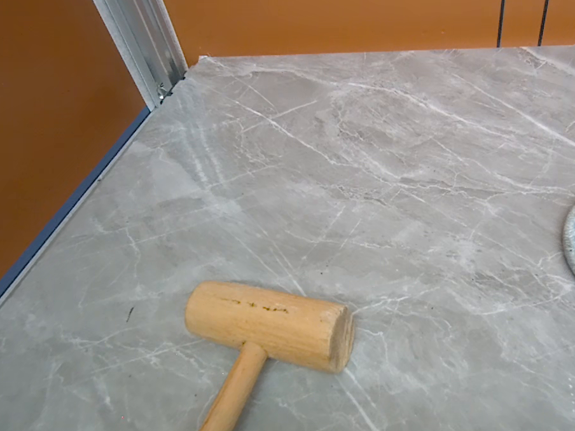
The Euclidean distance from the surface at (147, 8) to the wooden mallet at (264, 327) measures 380mm.
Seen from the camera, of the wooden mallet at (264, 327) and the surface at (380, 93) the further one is the surface at (380, 93).
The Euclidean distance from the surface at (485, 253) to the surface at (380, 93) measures 180mm.
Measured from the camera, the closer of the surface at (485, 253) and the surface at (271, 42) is the surface at (485, 253).
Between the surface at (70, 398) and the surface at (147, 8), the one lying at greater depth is the surface at (147, 8).
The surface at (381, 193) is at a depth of 265mm.
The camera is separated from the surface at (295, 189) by 287mm.
